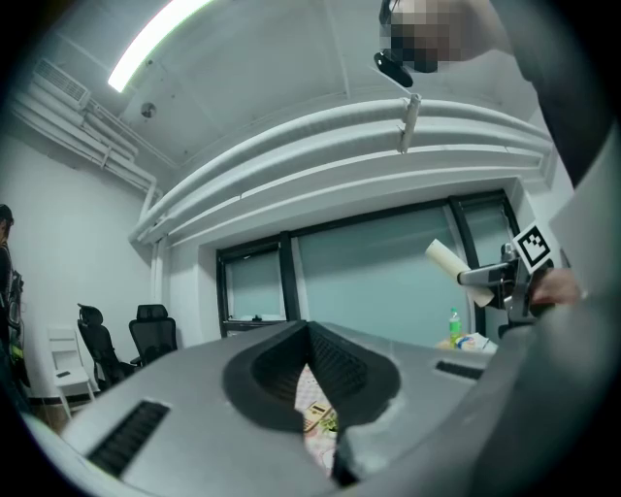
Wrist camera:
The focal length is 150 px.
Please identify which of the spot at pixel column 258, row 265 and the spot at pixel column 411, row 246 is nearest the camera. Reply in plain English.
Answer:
Weighing the spot at pixel column 258, row 265 against the spot at pixel column 411, row 246 for camera distance, the nearer is the spot at pixel column 411, row 246.
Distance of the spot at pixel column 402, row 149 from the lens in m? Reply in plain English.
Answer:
The spot at pixel column 402, row 149 is at a depth of 0.79 metres.
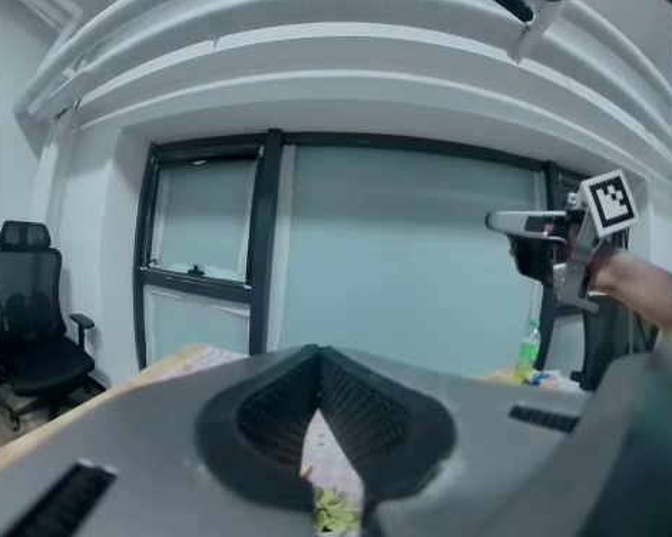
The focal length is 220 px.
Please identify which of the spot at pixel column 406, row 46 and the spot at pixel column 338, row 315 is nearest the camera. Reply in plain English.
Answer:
Weighing the spot at pixel column 406, row 46 against the spot at pixel column 338, row 315 for camera distance, the nearer is the spot at pixel column 406, row 46.
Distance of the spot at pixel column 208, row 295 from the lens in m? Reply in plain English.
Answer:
The spot at pixel column 208, row 295 is at a depth of 1.14 metres.
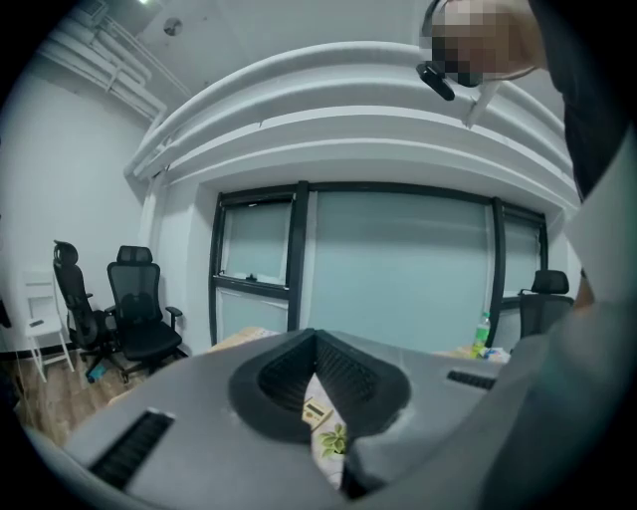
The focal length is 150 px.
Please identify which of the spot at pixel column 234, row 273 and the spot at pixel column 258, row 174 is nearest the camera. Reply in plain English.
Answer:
Weighing the spot at pixel column 234, row 273 against the spot at pixel column 258, row 174 for camera distance, the nearer is the spot at pixel column 258, row 174.
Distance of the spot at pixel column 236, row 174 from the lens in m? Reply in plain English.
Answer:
The spot at pixel column 236, row 174 is at a depth of 1.01 metres.
